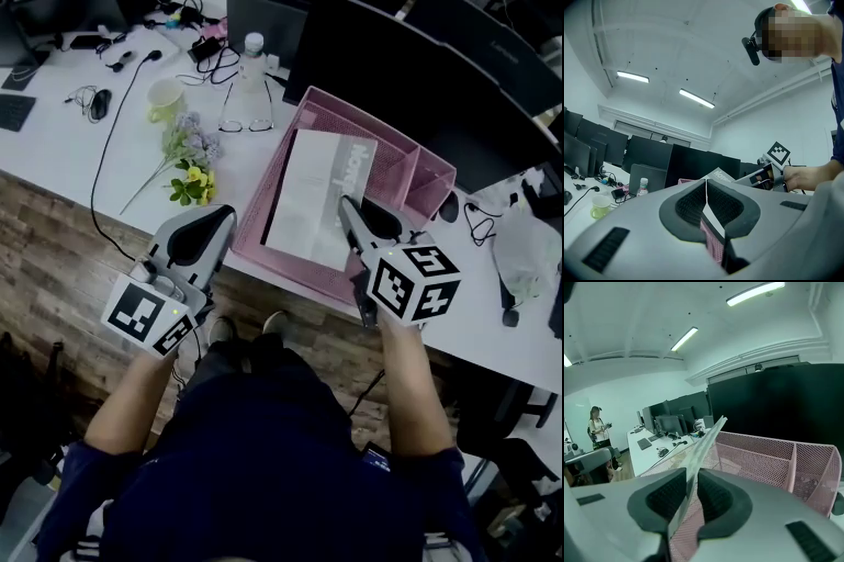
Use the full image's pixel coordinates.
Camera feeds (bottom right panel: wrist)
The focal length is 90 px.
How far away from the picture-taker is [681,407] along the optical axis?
115.2cm

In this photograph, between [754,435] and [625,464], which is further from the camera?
[625,464]

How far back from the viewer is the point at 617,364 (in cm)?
204.8

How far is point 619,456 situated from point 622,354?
3.394 m

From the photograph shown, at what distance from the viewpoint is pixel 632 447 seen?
98.1cm

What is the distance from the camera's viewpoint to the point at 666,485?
7.4 cm

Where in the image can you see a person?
[597,428]

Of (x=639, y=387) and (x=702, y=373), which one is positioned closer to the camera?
(x=639, y=387)

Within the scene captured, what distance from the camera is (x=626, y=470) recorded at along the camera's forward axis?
1574mm

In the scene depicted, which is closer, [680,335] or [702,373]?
[680,335]

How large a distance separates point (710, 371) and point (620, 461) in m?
4.236

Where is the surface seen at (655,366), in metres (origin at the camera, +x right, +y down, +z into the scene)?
(-1.804, -2.137, 3.011)

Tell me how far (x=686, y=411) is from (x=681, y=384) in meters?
3.201

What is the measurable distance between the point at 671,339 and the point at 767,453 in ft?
12.421

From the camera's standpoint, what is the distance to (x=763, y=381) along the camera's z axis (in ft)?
0.726

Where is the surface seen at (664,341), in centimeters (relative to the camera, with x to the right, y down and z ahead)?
(-125.2, -273.0, 238.6)

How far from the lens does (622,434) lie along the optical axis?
232.2 centimetres

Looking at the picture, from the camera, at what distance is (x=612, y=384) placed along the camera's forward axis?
2021 millimetres
